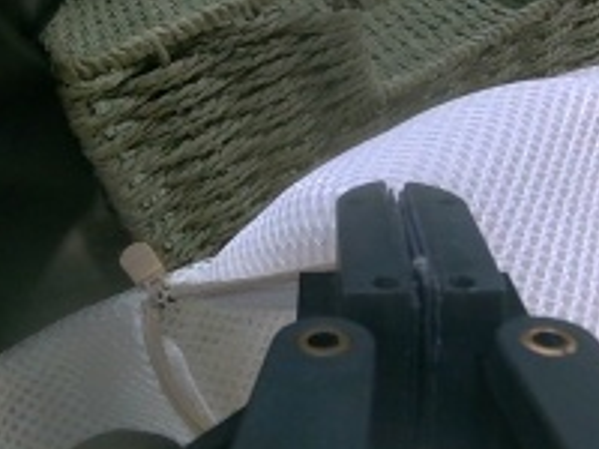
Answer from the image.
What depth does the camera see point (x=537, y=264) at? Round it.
Looks like 14 cm.
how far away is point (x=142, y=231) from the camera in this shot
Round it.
21 cm from the camera.
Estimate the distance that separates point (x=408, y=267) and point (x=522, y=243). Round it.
It's about 6 cm.
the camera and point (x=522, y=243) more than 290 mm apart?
no
